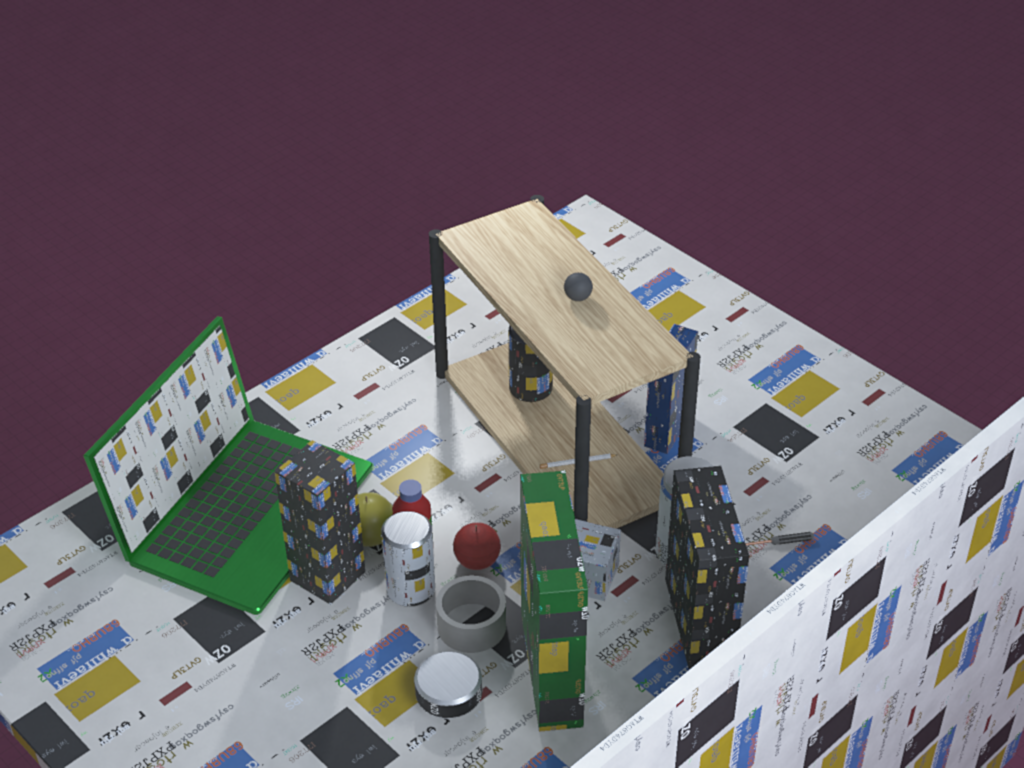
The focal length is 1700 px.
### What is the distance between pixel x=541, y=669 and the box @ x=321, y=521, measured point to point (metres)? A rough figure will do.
about 0.3m

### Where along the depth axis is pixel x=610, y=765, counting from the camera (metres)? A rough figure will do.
about 1.7m

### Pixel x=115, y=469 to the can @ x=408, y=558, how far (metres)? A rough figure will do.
about 0.4m

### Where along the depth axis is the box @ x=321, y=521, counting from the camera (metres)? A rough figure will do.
about 2.2m

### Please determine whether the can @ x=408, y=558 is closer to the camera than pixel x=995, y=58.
yes

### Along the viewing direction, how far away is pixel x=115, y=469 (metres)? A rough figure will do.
about 2.3m

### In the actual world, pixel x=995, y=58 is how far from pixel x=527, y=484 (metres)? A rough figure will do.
about 2.9m

